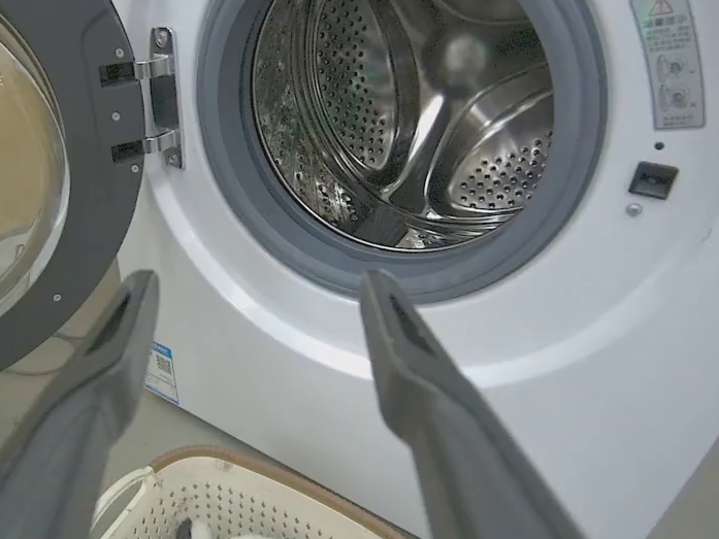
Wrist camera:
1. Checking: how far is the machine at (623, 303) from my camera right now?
41.1 cm.
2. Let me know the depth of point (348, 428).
57.7 cm.
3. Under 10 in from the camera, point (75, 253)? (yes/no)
No.
